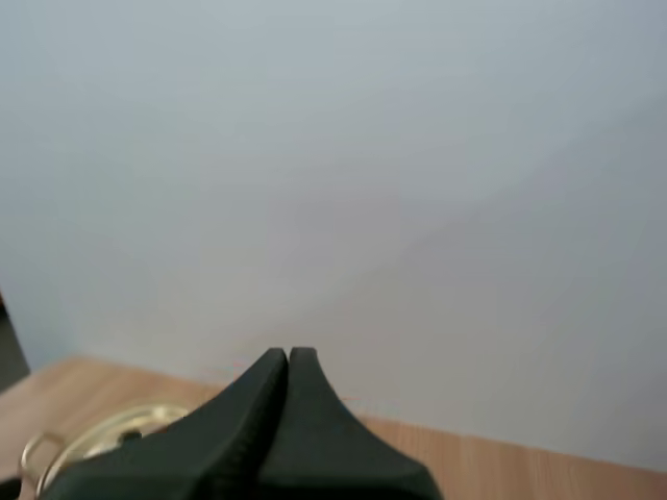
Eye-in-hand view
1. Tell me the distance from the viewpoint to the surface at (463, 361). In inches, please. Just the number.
19.7
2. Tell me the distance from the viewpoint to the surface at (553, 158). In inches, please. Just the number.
15.5
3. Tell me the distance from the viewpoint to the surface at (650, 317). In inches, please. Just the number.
16.7
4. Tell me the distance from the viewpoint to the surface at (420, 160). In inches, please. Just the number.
16.8
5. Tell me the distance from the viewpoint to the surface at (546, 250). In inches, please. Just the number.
16.8
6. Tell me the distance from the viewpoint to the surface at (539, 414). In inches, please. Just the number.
19.7
